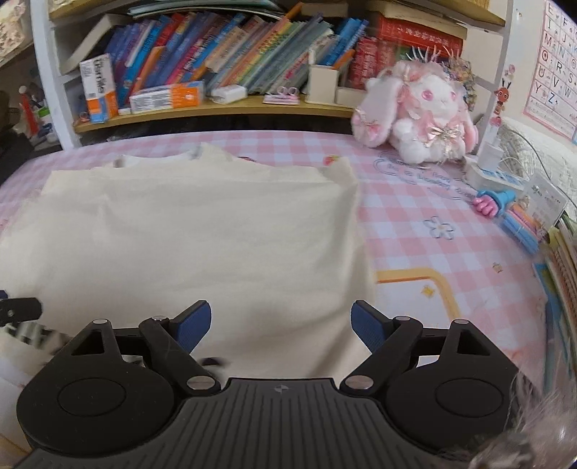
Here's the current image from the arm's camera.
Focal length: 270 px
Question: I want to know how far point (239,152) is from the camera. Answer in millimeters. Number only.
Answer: 392

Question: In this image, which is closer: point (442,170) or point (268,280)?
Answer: point (268,280)

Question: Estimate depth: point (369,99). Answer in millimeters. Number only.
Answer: 382

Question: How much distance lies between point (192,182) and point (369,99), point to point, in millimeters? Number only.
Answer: 308

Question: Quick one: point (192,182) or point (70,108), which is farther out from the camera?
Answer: point (70,108)

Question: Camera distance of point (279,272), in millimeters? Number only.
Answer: 231

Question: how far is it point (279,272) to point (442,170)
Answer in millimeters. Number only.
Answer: 352

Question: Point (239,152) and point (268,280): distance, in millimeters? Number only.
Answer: 240

